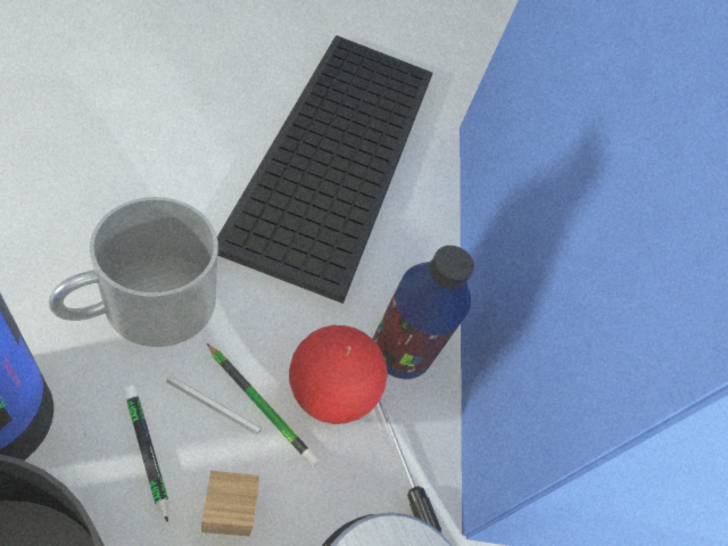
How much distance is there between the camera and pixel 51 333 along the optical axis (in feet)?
1.621

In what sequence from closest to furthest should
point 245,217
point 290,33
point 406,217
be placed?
point 245,217 < point 406,217 < point 290,33

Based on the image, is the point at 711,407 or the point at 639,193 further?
the point at 639,193

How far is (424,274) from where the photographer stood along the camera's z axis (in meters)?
0.454

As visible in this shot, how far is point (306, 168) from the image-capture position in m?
0.631

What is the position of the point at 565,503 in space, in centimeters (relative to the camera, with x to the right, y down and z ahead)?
(12.3, 14.0, 37.5)

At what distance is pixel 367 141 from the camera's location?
66.8 centimetres

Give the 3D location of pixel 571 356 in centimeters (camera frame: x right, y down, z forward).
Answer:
(12.1, 4.9, 36.0)

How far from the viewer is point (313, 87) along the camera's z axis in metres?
0.697

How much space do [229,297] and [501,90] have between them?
1.073ft

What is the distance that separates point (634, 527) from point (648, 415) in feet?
0.560

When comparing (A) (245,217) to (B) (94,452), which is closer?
(B) (94,452)

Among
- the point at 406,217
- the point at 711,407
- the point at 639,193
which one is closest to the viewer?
the point at 711,407

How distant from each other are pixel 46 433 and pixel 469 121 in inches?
20.47

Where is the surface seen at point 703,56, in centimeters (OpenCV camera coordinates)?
(16.0, -10.2, 29.1)

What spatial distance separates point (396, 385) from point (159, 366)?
19.8cm

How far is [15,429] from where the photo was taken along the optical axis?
401mm

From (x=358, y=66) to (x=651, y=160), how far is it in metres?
0.487

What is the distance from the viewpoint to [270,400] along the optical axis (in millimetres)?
503

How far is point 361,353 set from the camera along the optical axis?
0.465 m

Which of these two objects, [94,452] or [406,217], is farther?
[406,217]

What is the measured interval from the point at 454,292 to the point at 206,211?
27.1cm

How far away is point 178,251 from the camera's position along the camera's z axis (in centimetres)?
54.6
